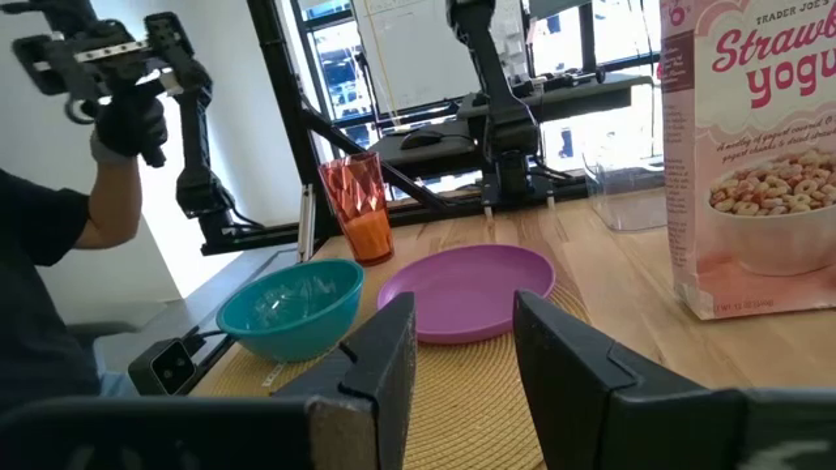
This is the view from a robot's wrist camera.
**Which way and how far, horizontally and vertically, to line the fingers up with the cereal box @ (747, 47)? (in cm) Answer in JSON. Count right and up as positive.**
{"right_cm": 20.4, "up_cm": 7.6}

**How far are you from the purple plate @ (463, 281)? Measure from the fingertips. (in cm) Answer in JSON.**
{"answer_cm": 40.7}

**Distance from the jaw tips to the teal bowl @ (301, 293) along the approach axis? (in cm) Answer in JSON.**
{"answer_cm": 35.1}

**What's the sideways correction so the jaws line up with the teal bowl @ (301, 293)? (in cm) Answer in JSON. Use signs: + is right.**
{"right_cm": -16.0}

